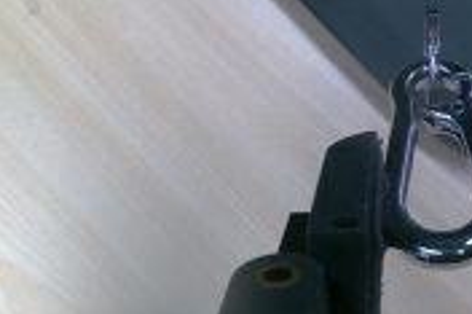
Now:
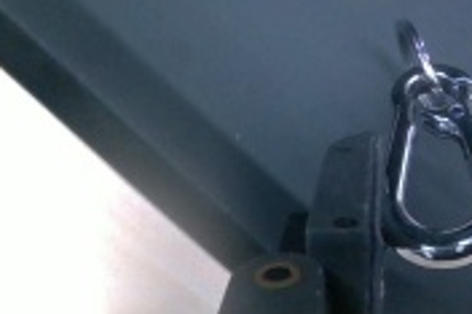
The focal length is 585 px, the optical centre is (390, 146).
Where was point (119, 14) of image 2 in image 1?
out of view
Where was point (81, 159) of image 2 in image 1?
[245, 2]
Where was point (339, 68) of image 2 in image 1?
out of view
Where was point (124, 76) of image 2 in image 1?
out of view
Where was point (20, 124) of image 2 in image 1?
out of view
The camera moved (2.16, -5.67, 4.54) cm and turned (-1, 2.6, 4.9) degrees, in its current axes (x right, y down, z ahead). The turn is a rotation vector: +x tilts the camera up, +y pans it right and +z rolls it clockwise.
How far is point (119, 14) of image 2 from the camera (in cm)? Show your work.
In image 1: out of view, so can't triangulate
Depth ≈ 16.9 cm
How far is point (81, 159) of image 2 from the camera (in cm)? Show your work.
In image 1: (245, 2)
Lens distortion: small
Without the rotation = (245, 2) rotated by (1, -2.6, -4.9) degrees = (203, 4)
Parallax in y = 4 - 159 = -155 px
Pixels from centre = 4 - 146 = -142 px
Depth = (focal length · move down - pixels from centre · move ahead) / parallax = (585 · (-5.67) - (-142) · 4.54) / (-155) = (-3316.95 - (-644.68)) / (-155) = -2672.27 / (-155) = 17.2 cm
